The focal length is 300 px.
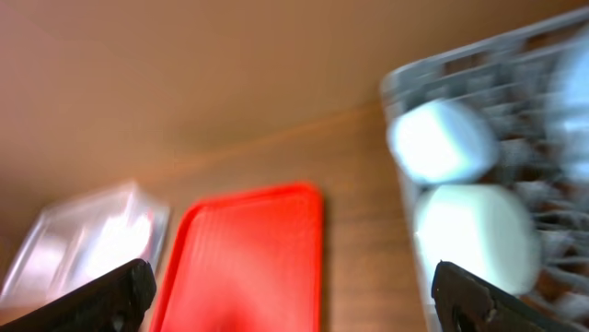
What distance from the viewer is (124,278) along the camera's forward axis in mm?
79

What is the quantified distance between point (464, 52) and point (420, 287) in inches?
12.47

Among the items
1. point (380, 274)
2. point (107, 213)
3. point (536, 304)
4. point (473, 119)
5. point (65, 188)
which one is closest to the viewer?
point (536, 304)

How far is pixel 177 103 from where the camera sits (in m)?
0.582

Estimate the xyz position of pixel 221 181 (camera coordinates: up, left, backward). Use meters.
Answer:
(-0.034, 0.148, -0.628)

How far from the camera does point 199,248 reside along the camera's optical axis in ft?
1.816

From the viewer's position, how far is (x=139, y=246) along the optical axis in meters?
0.586

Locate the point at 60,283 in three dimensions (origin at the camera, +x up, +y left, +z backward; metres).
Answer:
(-0.271, 0.531, -0.678)

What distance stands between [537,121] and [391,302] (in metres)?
0.282

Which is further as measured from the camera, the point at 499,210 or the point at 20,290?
the point at 20,290

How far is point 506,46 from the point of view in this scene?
389mm

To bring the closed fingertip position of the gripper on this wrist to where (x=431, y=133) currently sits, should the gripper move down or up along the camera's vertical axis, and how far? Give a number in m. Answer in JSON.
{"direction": "up", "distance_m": 0.070}

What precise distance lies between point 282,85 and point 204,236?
31.7cm

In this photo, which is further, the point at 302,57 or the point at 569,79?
the point at 302,57

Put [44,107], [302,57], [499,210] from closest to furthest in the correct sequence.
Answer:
[499,210]
[302,57]
[44,107]

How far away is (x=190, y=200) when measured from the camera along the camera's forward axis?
2.097 feet

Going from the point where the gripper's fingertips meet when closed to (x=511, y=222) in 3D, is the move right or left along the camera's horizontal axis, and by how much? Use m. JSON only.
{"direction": "right", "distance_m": 0.200}

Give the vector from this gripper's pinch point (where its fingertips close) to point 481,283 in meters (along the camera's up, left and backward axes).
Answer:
(0.005, -0.048, 0.020)

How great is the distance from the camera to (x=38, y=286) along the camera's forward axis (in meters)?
0.647

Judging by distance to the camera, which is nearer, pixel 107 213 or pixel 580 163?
pixel 580 163

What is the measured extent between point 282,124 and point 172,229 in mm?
314

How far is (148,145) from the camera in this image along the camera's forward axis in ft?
2.271

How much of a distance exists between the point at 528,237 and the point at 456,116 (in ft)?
0.480

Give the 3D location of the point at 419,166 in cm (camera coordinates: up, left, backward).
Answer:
(-0.2, -14.4, -33.6)

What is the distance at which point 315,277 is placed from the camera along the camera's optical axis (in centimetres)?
42.6

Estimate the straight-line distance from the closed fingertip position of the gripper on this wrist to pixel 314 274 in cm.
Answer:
35.7

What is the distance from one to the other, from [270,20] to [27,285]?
0.734m
